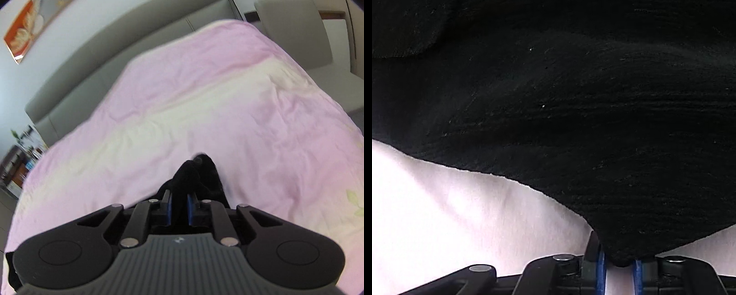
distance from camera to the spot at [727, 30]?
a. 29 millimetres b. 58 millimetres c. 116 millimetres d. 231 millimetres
c. 116 millimetres
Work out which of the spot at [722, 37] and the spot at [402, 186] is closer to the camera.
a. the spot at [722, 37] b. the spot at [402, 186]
a. the spot at [722, 37]
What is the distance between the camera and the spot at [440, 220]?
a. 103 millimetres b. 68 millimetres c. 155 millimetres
c. 155 millimetres
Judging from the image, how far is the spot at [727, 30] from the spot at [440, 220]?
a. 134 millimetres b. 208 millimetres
a. 134 millimetres
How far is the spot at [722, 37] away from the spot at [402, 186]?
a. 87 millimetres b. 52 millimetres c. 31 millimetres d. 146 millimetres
d. 146 millimetres
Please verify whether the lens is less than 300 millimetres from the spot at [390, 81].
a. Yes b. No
a. Yes
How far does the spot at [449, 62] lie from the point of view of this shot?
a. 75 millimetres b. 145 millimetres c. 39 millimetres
b. 145 millimetres
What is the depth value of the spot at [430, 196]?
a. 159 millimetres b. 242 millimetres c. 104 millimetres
a. 159 millimetres
